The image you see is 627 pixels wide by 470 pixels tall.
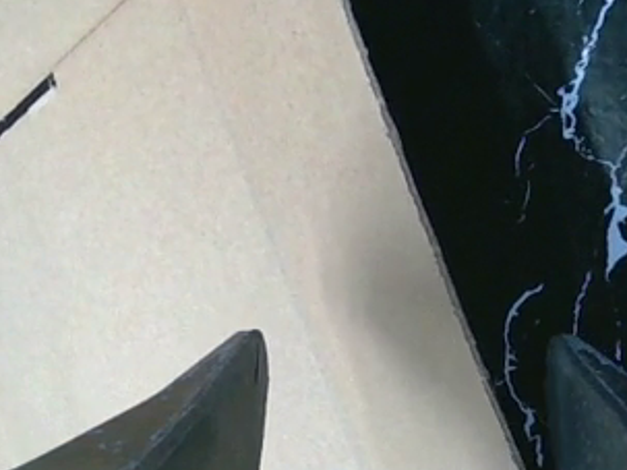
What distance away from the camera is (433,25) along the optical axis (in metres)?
0.163

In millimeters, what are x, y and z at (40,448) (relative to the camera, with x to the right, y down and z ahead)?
(-94, 74, 294)

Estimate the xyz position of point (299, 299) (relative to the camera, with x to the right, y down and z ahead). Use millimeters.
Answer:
(-3, 15, 188)

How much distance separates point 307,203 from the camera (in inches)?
6.85

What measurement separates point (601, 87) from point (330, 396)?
0.308 ft

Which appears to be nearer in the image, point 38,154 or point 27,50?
point 27,50

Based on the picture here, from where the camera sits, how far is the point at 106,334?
24.8 centimetres

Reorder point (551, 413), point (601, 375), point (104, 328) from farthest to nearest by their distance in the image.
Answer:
point (104, 328) > point (551, 413) > point (601, 375)

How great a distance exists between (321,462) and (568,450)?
0.286ft

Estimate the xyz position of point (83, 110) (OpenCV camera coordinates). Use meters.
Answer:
(-0.061, -0.033, 0.228)

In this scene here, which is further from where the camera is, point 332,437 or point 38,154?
point 38,154

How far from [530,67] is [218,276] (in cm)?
9.5

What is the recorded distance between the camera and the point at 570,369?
0.122 metres

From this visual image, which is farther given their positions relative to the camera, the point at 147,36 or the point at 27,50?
the point at 27,50

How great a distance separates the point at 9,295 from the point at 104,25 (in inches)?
4.44

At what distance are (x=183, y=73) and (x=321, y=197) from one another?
0.168 ft

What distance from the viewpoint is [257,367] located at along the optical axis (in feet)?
0.460

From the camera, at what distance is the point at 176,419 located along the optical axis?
0.333 feet

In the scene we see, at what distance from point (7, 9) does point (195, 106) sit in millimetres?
58

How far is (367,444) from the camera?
0.611 ft

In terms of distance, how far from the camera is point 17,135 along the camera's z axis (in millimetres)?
254

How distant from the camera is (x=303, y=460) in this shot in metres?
0.204

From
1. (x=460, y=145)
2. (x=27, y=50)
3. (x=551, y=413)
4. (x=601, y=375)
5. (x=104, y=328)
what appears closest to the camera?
(x=601, y=375)
